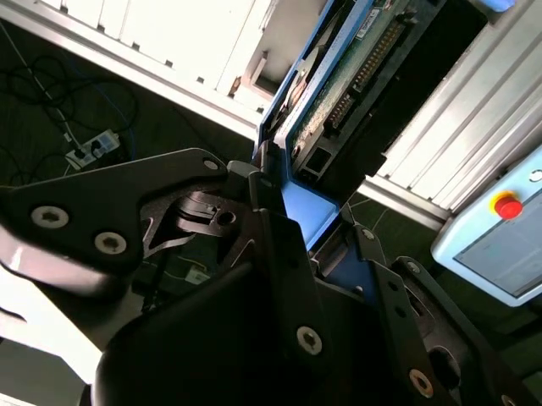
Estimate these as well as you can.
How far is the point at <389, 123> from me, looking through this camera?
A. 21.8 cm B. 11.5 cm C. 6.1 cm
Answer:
B. 11.5 cm
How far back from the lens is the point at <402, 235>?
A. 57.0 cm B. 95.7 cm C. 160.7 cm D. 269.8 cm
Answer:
C. 160.7 cm
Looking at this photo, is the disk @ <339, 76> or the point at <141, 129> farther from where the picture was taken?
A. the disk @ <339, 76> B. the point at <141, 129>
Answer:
B. the point at <141, 129>
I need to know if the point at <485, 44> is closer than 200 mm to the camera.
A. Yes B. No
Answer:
B. No
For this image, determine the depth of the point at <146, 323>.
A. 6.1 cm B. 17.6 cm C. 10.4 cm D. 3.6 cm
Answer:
A. 6.1 cm
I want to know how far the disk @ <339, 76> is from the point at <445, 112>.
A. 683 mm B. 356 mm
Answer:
B. 356 mm
